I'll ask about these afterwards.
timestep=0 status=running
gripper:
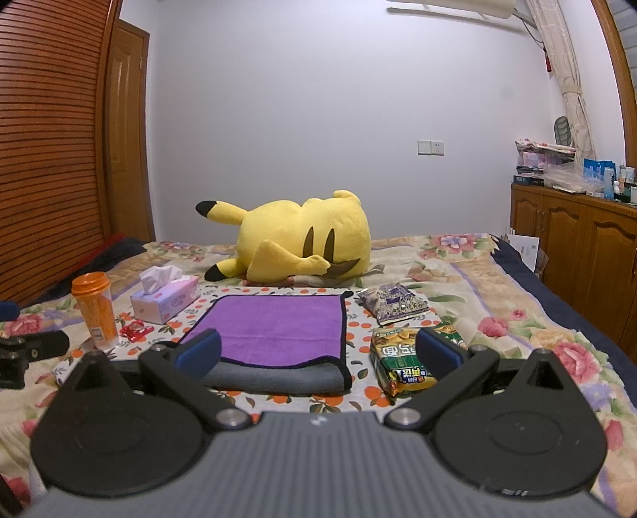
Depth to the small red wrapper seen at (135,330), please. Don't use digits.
twenty inches
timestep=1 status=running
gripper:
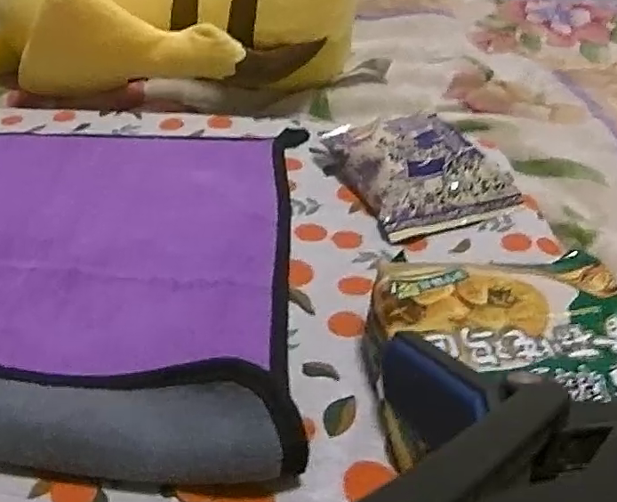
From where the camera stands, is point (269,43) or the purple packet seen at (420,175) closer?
the purple packet seen at (420,175)
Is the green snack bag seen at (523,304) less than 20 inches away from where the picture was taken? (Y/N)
Y
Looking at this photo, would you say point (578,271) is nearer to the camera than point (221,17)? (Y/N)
Y
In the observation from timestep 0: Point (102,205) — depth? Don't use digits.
thirty-six inches
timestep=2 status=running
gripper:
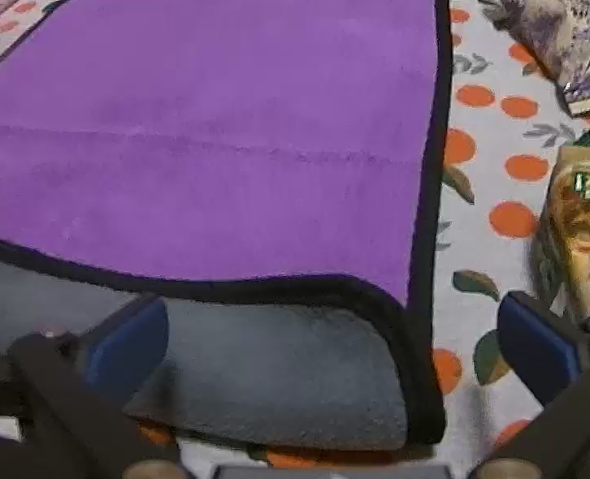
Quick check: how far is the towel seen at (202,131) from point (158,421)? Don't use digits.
six inches
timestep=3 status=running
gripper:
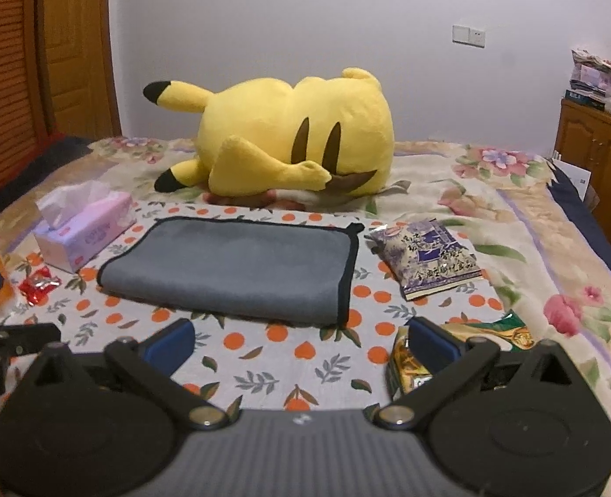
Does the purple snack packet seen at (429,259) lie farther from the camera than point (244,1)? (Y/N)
N
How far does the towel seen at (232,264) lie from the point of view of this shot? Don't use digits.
fifteen inches
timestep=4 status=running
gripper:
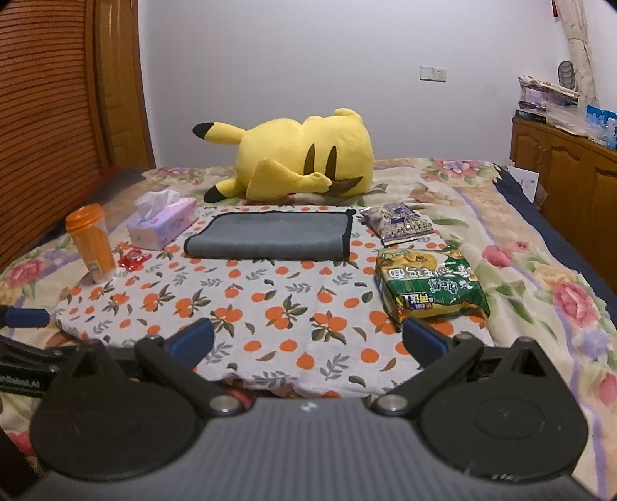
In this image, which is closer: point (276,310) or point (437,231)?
point (276,310)
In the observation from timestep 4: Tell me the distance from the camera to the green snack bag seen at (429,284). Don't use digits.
fourteen inches
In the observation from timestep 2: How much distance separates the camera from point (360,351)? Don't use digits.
seven inches
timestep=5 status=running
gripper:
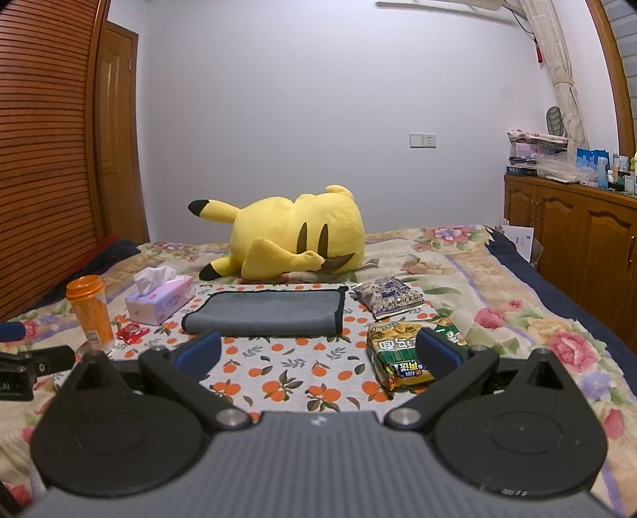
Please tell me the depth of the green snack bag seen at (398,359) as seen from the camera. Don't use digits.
fourteen inches
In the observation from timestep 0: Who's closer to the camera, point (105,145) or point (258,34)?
point (105,145)
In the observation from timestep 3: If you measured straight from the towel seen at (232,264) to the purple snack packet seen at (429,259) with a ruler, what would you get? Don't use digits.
nine inches
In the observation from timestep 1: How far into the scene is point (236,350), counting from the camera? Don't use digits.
thirteen inches
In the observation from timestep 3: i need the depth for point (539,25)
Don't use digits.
forty inches
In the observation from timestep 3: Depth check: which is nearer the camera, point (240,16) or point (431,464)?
point (431,464)
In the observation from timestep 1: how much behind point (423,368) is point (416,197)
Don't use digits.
thirteen inches
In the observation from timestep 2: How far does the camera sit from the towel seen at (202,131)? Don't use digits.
twelve inches
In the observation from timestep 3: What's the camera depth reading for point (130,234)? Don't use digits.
nineteen inches
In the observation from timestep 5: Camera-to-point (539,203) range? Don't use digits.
fifty-one inches
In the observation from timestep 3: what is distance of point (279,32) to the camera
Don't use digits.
fifty-three inches
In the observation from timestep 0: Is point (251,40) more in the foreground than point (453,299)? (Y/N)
N
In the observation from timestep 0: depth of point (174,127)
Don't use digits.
seventy-one inches
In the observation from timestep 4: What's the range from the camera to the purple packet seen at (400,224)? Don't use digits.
twenty-one inches
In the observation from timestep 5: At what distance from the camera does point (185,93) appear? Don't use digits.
sixty-six inches
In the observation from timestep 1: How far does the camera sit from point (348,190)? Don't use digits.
nineteen inches
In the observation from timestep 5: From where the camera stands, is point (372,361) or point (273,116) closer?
point (372,361)
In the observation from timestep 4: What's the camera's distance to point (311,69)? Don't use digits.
fifty-nine inches
